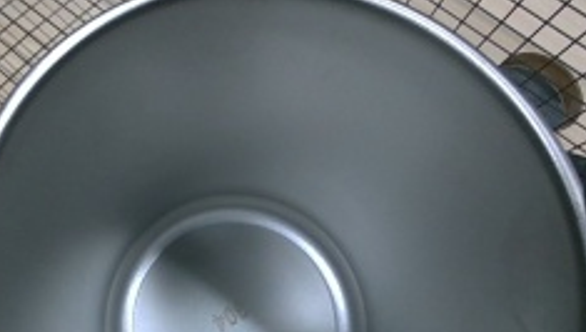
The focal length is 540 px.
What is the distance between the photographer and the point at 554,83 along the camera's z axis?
331 millimetres

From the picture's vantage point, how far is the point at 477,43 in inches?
13.07

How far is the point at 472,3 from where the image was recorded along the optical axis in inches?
13.17

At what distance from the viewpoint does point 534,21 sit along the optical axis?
33.9 cm

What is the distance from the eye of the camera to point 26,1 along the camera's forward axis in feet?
0.95

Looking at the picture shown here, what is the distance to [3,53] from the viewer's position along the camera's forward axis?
276 mm

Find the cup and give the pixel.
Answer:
[273, 243]

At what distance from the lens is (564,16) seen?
343 mm

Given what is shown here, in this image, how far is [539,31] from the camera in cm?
33.7
